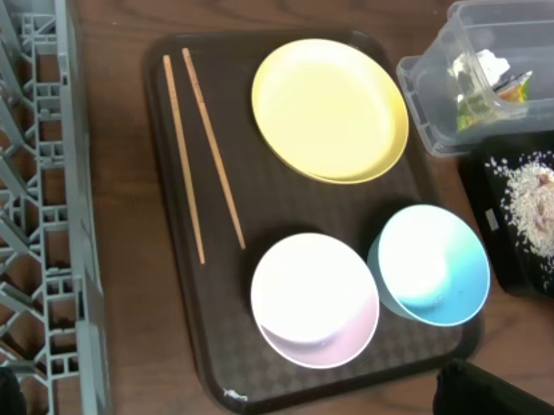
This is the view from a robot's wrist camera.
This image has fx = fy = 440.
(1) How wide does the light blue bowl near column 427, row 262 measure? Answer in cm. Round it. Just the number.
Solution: 12
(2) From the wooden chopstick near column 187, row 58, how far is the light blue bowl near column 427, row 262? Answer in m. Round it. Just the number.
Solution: 0.34
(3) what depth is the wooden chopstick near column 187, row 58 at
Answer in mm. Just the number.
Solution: 485
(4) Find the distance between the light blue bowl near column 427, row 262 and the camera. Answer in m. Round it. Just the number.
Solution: 0.46
